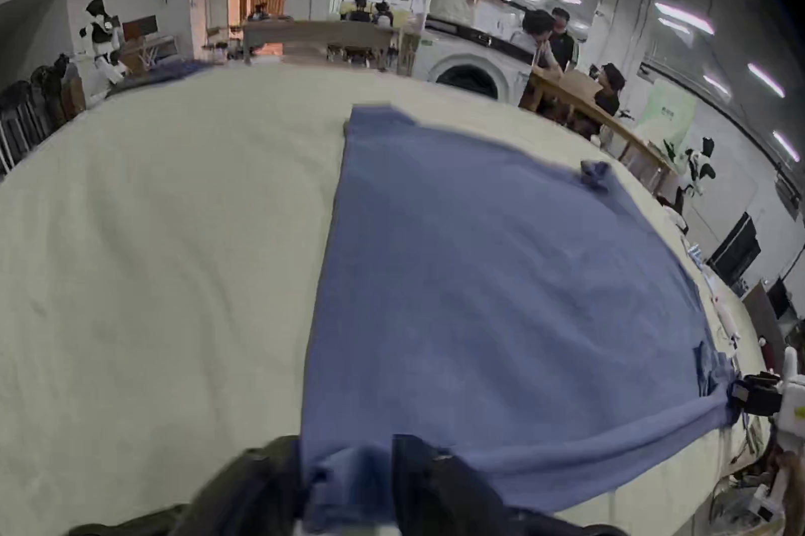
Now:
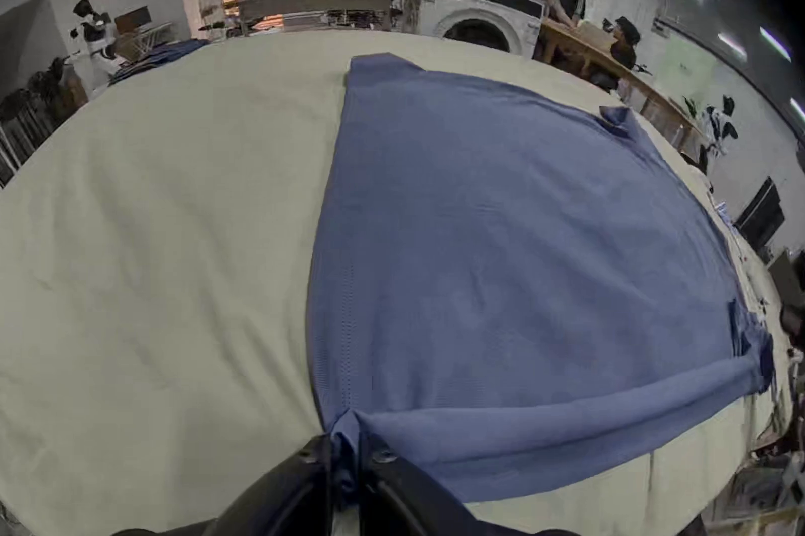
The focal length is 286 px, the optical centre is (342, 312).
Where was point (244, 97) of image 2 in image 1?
[247, 133]
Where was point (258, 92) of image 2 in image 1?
[260, 129]
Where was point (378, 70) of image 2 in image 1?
[377, 120]
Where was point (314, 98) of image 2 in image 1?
[315, 144]
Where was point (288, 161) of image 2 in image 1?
[289, 210]
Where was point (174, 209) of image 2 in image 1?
[174, 245]
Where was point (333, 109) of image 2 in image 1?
[332, 158]
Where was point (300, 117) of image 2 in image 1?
[301, 163]
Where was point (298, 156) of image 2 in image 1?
[299, 206]
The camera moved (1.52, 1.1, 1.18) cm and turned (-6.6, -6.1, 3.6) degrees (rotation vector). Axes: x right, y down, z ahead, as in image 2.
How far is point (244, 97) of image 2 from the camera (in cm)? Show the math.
Match in image 1: (247, 133)
Lens distortion: too large to triangulate
Estimated depth ≈ 25.2 cm
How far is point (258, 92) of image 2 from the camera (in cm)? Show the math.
Match in image 1: (260, 129)
Lens distortion: too large to triangulate
Estimated depth ≈ 25.8 cm
